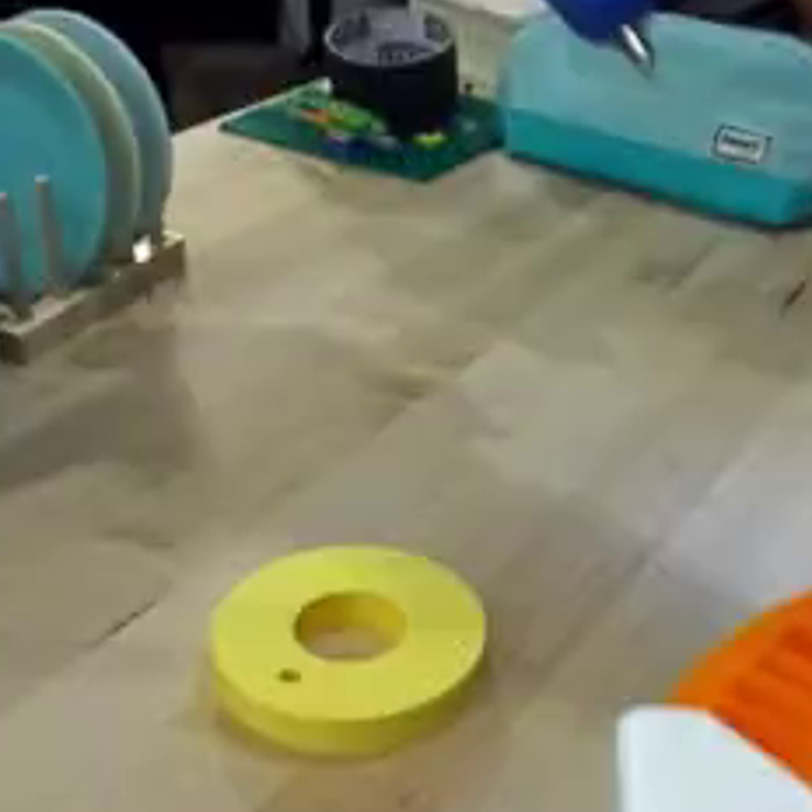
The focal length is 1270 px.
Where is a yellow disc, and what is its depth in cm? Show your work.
Position in the image: (344, 628)
Opposite edges: (211, 651), (481, 651)
Apparent size = 481 − 211 = 270 px
Real size ≈ 8.5 cm
Depth = focal length × real size ÷ apparent size = 1270 × 8.5 ÷ 270 = 40.0 cm
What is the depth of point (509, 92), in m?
0.819
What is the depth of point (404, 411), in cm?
56.1
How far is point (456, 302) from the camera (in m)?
0.654
